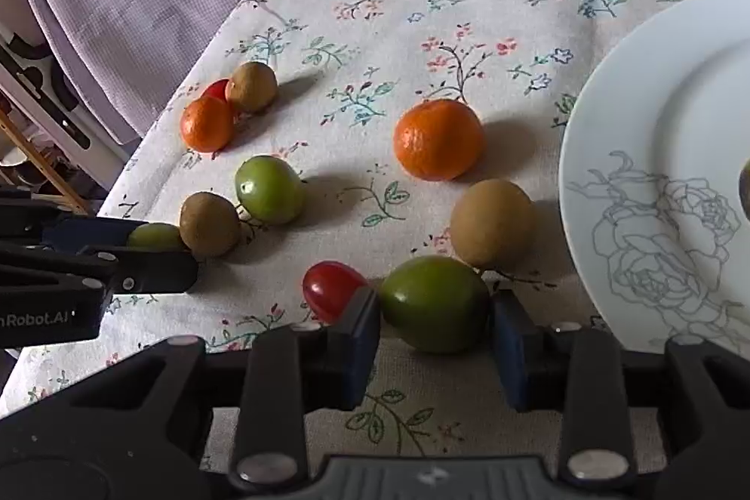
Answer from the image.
Seen from the camera, does reaching the red cherry tomato located at 327,288 from its left put the hand between the brown fruit located at 491,216 and the red cherry tomato located at 327,288?
no
Which would a vertical shutter slit moving right-to-left across the frame expose last, the red cherry tomato located at 327,288 or the brown fruit located at 491,216?
the red cherry tomato
